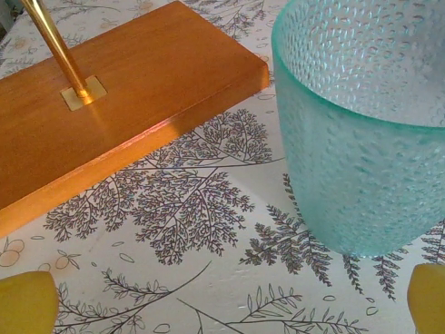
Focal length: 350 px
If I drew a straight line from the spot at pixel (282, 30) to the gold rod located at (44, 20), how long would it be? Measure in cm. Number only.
14.5
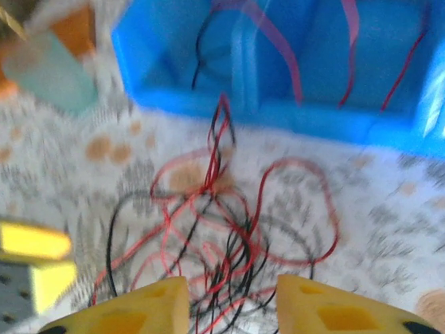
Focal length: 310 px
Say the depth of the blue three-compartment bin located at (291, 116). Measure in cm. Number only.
28.0
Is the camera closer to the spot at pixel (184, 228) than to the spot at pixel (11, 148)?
yes
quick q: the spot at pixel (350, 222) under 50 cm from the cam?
yes
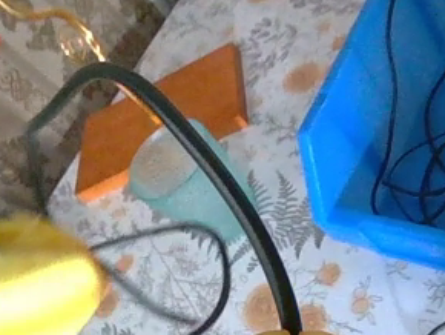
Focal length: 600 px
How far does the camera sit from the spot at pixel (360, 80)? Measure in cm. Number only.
42.4
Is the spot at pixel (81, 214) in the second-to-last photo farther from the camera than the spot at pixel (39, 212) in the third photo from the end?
yes
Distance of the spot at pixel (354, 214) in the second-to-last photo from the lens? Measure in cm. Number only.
27.5
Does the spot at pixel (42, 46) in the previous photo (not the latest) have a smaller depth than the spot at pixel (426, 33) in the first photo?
no
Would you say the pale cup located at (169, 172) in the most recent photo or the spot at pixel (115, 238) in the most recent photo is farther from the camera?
spot at pixel (115, 238) in the most recent photo
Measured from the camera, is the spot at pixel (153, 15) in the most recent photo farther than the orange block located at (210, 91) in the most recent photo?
yes
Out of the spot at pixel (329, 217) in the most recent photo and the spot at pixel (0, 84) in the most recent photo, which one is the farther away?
spot at pixel (0, 84) in the most recent photo
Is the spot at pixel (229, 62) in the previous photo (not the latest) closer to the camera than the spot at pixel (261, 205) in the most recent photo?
yes
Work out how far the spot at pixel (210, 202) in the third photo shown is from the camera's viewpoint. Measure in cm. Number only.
48.3
